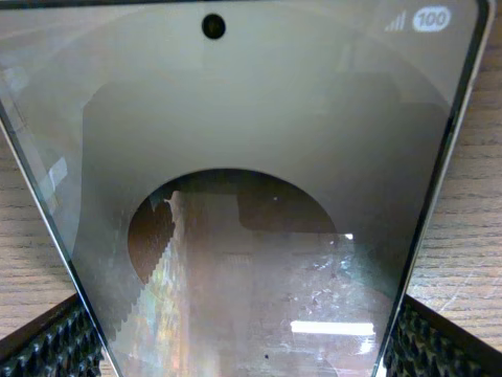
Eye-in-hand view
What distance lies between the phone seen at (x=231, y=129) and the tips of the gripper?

2.2 inches.

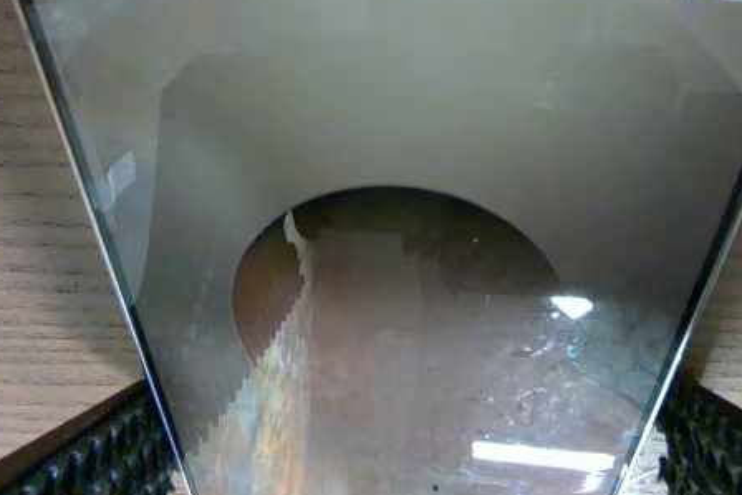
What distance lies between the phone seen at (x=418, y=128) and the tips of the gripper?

2.2 inches.

